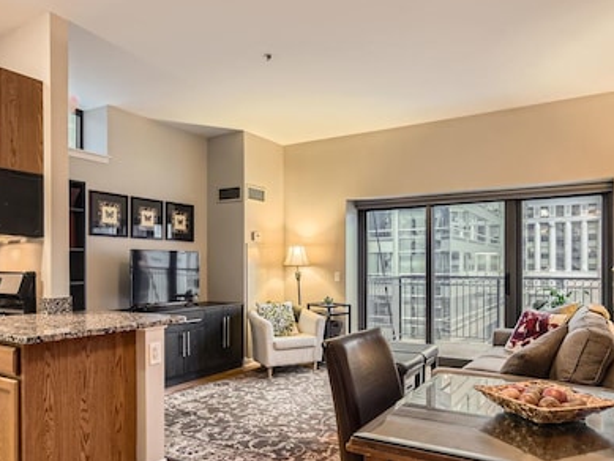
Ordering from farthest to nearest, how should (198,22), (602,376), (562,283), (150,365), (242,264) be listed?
(242,264), (562,283), (198,22), (150,365), (602,376)

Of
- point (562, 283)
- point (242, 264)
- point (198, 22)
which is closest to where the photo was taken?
point (198, 22)

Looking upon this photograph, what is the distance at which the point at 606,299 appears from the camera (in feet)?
15.3

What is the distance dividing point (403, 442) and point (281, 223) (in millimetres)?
5344

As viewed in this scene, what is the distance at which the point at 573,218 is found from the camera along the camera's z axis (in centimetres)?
489

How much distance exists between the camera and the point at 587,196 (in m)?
4.82

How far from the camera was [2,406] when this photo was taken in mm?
2275

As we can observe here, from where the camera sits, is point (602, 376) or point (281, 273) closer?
point (602, 376)

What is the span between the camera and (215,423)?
3.63 m

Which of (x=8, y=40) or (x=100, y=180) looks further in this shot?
(x=100, y=180)

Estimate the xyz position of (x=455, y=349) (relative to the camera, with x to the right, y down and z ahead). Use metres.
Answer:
(1.49, 1.20, 4.66)

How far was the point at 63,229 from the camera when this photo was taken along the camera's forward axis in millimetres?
3307

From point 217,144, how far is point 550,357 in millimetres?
4788

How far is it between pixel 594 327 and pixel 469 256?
10.7 ft

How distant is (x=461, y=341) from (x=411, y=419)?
4.42 meters

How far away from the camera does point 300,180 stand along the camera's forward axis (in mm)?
6446

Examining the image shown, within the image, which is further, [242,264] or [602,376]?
[242,264]

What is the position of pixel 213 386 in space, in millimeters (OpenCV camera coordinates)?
(-936, 1580, 4797)

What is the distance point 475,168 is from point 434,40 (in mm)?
2003

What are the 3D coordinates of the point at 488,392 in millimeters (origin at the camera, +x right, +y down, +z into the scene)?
(568, 506, 1446)

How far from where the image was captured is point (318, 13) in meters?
3.21

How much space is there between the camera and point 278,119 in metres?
5.46

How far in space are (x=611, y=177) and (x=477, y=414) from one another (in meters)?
3.99
